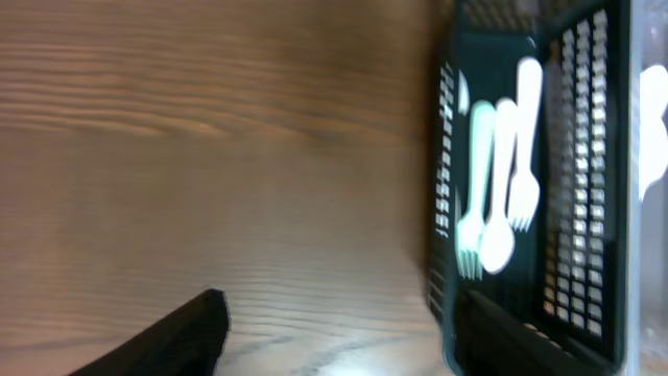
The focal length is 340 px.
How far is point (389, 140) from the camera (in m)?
0.31
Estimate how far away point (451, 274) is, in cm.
24.4
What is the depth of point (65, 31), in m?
0.30
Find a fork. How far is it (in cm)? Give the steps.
Location: (525, 188)
Edge pixels: (522, 230), (533, 59)
Span in pixels = √((533 - 522)² + (230 - 59)²) = 171 px
Physical span ≈ 15.5 cm
Depth = focal length × physical span / span in pixels = 340 × 15.5 / 171 = 30.8 cm
